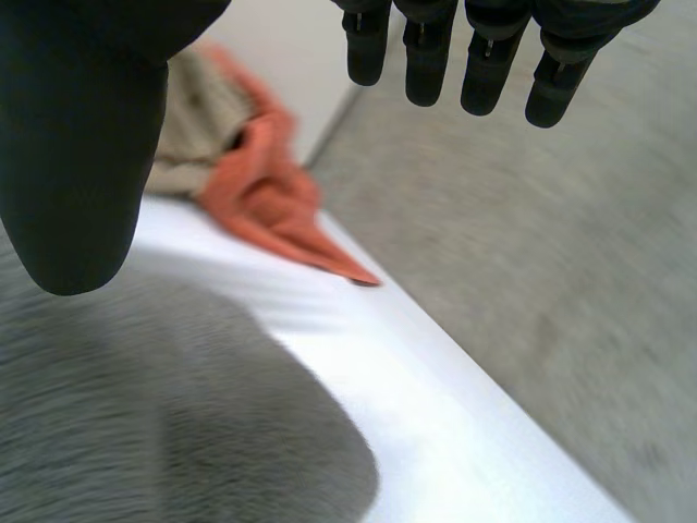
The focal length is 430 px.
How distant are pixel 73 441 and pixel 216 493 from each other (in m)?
0.07

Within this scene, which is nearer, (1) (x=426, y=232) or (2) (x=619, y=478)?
(2) (x=619, y=478)

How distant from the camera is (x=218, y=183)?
0.47 metres

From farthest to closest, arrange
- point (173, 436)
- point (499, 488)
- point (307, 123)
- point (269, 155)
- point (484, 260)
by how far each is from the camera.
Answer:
point (307, 123)
point (484, 260)
point (269, 155)
point (499, 488)
point (173, 436)

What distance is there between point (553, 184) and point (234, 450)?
1.917ft

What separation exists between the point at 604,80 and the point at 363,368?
1.805 feet

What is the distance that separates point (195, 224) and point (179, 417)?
0.26m

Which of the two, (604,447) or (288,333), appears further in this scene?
(604,447)

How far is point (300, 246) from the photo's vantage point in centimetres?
55.8

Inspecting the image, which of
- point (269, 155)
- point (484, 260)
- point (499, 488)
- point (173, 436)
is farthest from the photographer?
point (484, 260)

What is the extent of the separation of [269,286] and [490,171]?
44.1 centimetres

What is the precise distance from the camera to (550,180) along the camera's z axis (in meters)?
0.64

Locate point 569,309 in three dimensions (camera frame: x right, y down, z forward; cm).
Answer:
(31.3, 7.3, 59.6)

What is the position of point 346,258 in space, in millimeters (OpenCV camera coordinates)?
(3, 1, 626)

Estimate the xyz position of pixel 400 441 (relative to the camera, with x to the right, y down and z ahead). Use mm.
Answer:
(45, 150, 348)

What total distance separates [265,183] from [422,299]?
364 mm

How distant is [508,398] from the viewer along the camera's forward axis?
61.5 cm

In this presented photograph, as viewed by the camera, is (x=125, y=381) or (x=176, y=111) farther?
(x=176, y=111)

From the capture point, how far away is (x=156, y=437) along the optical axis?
0.22 metres

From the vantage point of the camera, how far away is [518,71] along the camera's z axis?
69.9cm

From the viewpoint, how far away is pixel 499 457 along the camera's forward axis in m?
0.43

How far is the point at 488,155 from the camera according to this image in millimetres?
709

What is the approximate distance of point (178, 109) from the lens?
18.70 inches
